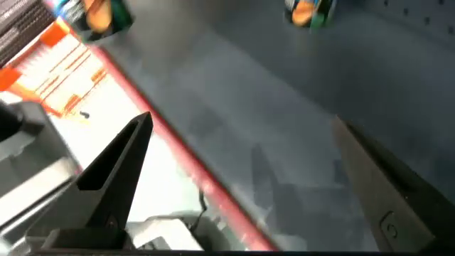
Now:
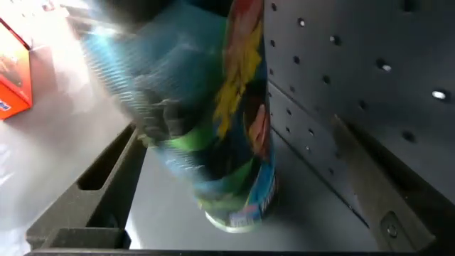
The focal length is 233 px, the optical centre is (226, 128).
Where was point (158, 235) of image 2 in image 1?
[249, 61]
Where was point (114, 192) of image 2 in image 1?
on the gripper
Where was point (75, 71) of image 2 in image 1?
out of view
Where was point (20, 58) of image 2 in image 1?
out of view
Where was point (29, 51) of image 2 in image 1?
out of view
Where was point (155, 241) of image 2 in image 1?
[249, 64]
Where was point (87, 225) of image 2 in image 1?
on the gripper
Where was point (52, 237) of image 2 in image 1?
on the gripper
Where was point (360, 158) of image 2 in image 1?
on the gripper
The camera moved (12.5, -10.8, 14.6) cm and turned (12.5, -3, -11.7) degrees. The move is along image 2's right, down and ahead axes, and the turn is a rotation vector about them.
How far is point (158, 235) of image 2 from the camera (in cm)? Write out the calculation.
Same point in image 1: (249, 61)
Lens distortion: small
With the camera's turn undone = (249, 61) rotated by (-12.5, 3, 11.7) degrees = (268, 120)
Disparity in y = 120 - 235 = -115 px
Pixels from centre = 120 - 128 = -8 px
Depth = (focal length * move down - pixels from centre * move ahead) / disparity = (233 * (-10.8) - (-8) * 14.6) / (-115) = (-2516.4 - (-116.8)) / (-115) = -2399.6 / (-115) = 20.9 cm
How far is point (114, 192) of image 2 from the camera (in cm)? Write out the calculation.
Same point in image 1: it moves with the camera, so can't triangulate
Depth by eye ~ 8.2 cm
